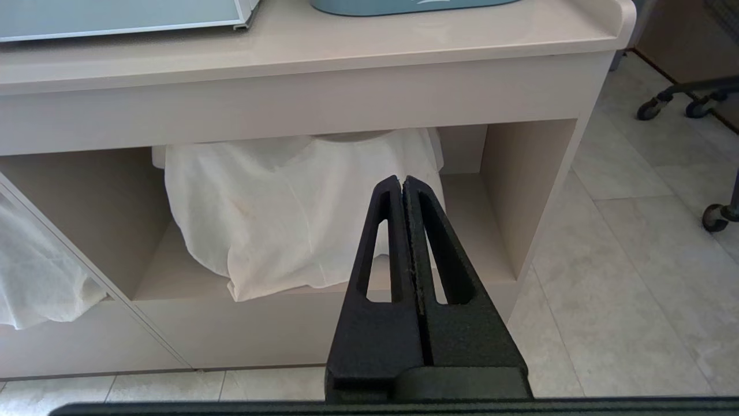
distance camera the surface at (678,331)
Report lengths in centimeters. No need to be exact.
111

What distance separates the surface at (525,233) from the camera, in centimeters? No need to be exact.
71

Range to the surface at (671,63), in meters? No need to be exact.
2.00

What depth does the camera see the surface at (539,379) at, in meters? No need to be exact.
1.03

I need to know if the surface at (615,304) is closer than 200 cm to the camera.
Yes

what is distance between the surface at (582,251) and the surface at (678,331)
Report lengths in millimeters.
339

